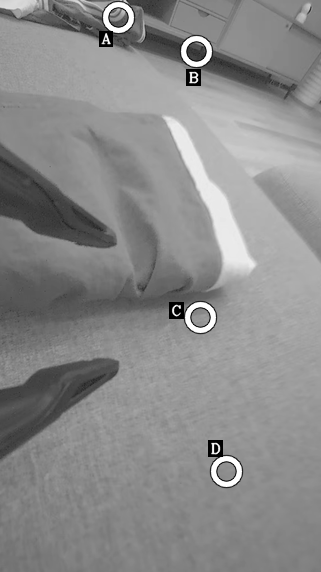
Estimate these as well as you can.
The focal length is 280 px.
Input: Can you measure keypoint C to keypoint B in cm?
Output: 280.4
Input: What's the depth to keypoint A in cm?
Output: 46.2
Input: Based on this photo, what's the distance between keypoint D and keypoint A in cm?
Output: 64.3
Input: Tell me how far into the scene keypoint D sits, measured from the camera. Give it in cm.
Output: 13.1
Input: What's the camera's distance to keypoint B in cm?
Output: 224.3
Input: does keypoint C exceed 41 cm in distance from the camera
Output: Nope
